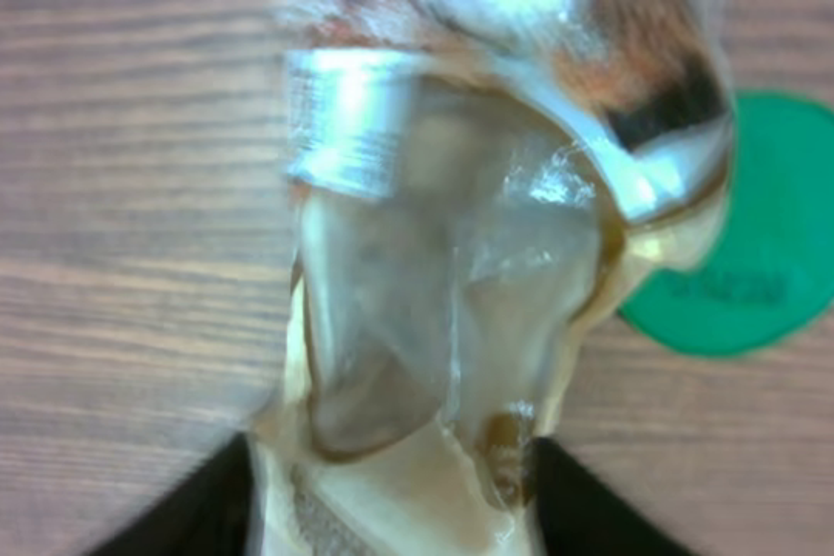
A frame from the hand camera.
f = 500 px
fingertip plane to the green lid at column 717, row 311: 3.9 cm
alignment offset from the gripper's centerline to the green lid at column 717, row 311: Right: 7.8 cm / up: 1.1 cm
